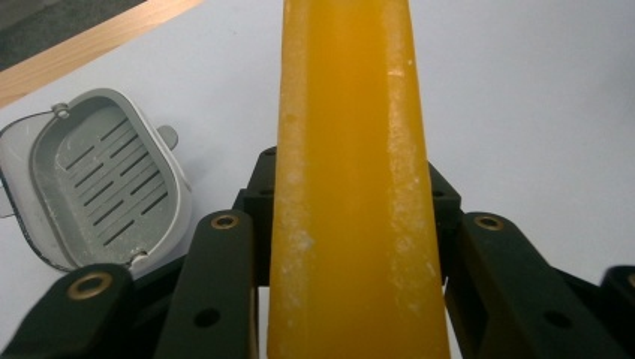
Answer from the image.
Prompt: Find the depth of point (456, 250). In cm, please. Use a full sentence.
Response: Relative to the camera, point (456, 250) sits at a depth of 7.9cm.

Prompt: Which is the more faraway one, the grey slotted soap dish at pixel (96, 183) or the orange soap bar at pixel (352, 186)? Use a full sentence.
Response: Out of the grey slotted soap dish at pixel (96, 183) and the orange soap bar at pixel (352, 186), the one further from the camera is the grey slotted soap dish.

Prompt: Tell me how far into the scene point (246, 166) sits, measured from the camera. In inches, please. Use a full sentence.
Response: The z-distance from the camera to point (246, 166) is 10.0in.

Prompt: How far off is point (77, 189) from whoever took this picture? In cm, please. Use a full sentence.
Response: The estimated depth of point (77, 189) from the camera is 21.6cm.

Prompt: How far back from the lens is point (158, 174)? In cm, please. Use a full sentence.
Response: Point (158, 174) has a depth from the camera of 20.7cm.

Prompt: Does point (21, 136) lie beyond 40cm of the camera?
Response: no

